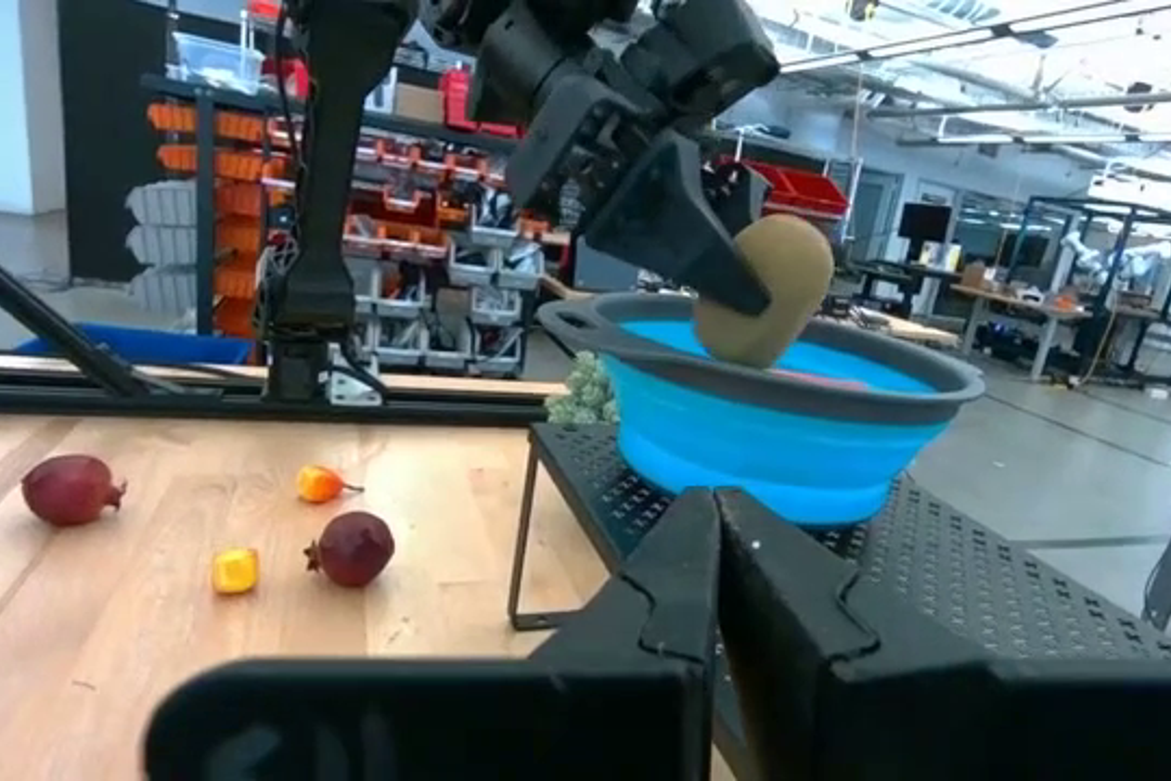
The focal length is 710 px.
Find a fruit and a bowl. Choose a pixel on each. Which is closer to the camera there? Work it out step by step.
Fruit: at (66, 487), depth ≈ 46.5 cm
Bowl: at (803, 432), depth ≈ 28.3 cm
Comparison: 28.3 < 46.5
Answer: bowl
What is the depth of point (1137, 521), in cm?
349.4
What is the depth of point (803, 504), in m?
0.309
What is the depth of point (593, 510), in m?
0.321
